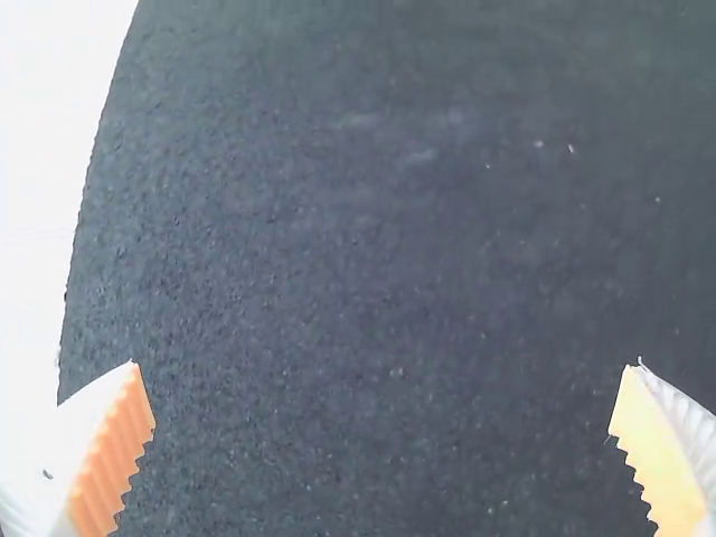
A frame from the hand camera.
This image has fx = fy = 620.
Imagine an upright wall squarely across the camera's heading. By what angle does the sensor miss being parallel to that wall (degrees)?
68 degrees.
